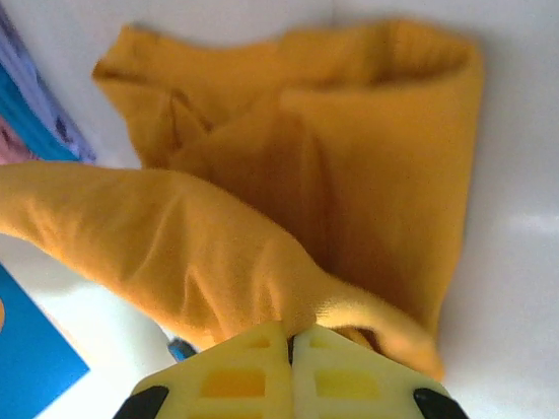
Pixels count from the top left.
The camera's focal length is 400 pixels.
How far is the spot at (501, 141) from where the picture was taken? Report lengths in centimetres. Just the number.
12.7

Is the spot at (173, 94) nearer the camera than the spot at (41, 114) is? Return a boolean.
true

Judging by depth only, is the spot at (417, 226) nearer to the viewer than the spot at (72, 98)? Return a boolean.
true

What distance separates the spot at (471, 4) from the camera? Report lengths in centimetres. Just the number.
11.0

